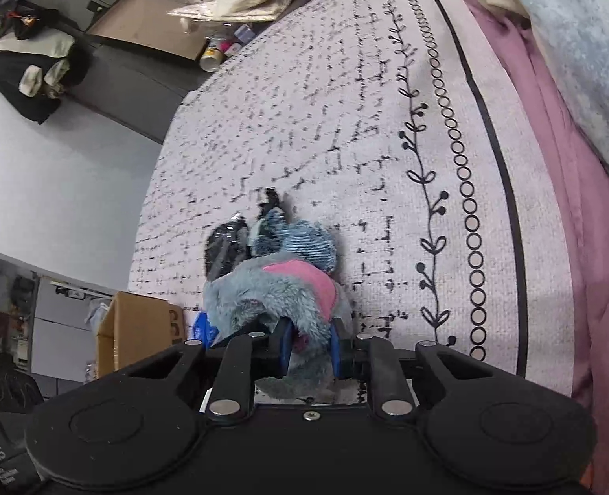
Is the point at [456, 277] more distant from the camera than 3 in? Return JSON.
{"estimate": true}
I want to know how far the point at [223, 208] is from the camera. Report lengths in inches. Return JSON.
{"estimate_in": 14.0}
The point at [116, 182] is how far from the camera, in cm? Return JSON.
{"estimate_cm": 139.4}
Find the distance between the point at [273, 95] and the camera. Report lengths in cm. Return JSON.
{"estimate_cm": 36.9}
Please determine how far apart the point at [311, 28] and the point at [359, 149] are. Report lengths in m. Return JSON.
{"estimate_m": 0.297}
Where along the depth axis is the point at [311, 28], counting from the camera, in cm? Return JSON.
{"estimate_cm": 35.8}
